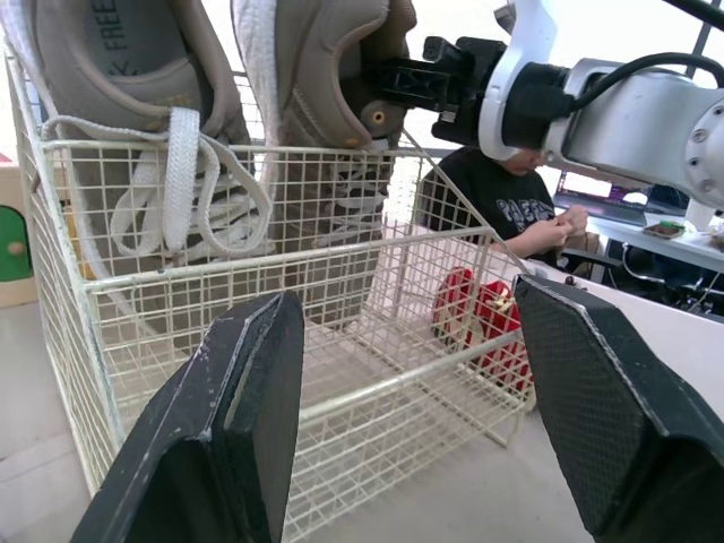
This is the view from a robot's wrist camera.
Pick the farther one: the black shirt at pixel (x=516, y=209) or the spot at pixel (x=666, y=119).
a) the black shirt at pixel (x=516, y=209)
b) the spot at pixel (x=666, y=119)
a
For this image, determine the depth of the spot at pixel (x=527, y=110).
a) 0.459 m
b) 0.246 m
b
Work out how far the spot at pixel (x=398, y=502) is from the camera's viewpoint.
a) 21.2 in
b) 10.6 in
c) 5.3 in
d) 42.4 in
b
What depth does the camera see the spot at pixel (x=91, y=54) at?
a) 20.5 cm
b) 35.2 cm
a
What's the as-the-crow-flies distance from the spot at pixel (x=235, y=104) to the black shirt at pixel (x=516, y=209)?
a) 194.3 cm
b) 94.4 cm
b
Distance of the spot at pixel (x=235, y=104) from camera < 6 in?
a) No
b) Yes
a
